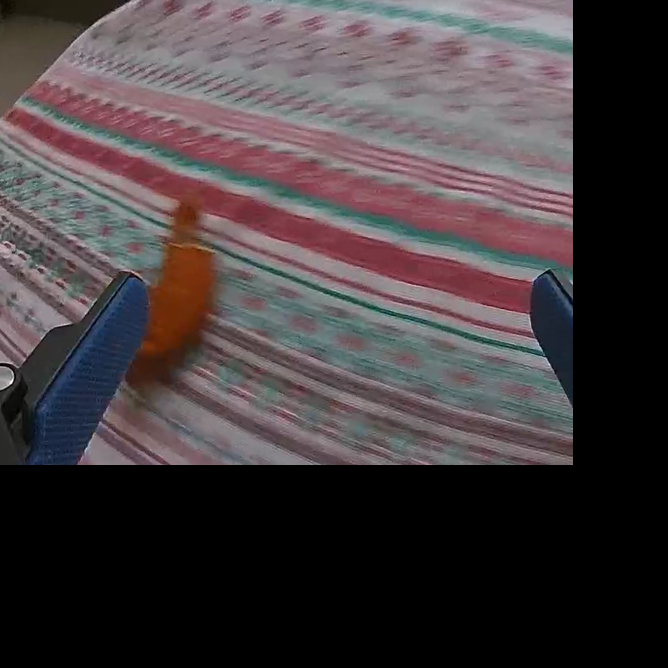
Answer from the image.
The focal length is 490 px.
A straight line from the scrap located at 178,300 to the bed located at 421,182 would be one hundred fifteen millimetres long.
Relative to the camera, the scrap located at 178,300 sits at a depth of one hundred eighty-six millimetres.
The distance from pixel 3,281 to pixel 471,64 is two hundred seventy-five millimetres.
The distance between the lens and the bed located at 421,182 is two hundred nine millimetres.
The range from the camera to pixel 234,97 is two hundred sixty-three millimetres.
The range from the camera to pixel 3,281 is two hundred twenty-nine millimetres.
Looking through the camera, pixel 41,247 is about two hundred thirty-five millimetres away.
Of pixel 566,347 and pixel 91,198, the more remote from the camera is pixel 91,198.
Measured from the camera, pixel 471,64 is two hundred thirty-one millimetres away.
